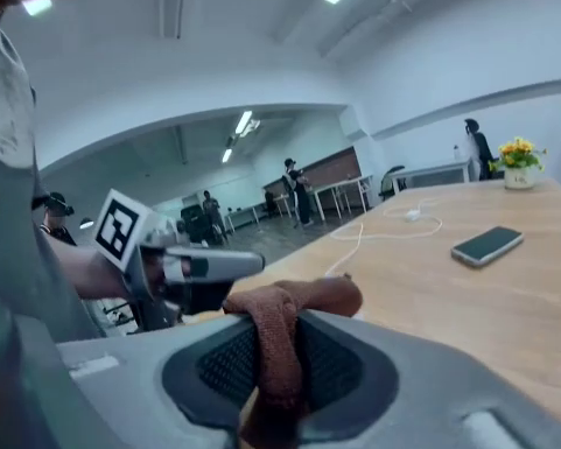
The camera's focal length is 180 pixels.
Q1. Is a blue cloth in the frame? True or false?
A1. False

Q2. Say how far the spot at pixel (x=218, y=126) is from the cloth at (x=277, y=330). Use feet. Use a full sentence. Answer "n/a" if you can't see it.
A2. The spot at pixel (x=218, y=126) and the cloth at (x=277, y=330) sit about 17.3 ft from each other.

